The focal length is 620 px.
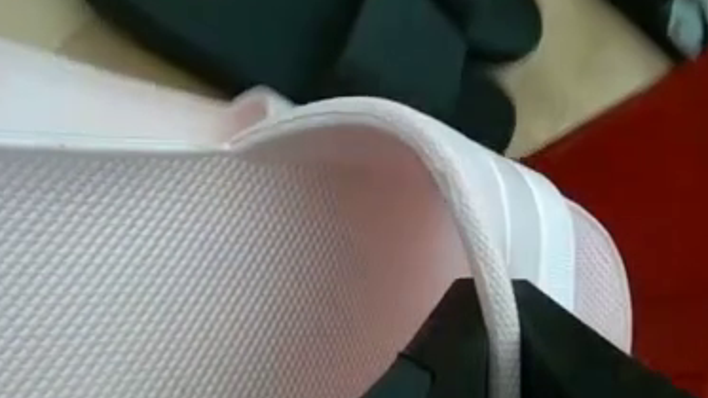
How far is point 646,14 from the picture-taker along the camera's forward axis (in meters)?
0.526

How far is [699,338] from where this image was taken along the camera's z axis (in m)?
0.197

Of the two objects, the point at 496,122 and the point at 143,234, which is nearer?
the point at 143,234

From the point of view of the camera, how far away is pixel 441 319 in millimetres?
85

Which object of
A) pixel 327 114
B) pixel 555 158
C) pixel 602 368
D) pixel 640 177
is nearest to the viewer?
pixel 602 368

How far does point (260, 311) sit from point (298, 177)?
3.2cm

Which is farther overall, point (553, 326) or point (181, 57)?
point (181, 57)

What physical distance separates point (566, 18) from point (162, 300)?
450 millimetres

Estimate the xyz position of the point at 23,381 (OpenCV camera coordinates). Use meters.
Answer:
(-0.069, 0.039, 0.138)

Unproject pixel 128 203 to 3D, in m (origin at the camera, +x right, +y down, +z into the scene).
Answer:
(-0.047, 0.001, 0.136)

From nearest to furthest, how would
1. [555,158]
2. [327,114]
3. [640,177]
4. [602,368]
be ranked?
[602,368]
[327,114]
[640,177]
[555,158]

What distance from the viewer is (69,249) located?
136 millimetres

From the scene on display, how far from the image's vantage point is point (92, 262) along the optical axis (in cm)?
13.7

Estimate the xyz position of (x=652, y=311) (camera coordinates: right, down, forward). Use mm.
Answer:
(116, 44, 226)

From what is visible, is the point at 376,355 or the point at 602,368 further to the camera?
the point at 376,355

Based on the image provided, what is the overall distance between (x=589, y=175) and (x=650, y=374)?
10.14 inches

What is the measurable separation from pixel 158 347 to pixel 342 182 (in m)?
0.054

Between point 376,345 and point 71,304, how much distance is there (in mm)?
66

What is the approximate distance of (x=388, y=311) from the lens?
0.141m

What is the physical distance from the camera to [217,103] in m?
0.308

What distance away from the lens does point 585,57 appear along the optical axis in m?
0.492

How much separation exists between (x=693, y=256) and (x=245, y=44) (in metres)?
0.232

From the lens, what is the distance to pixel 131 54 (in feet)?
1.040
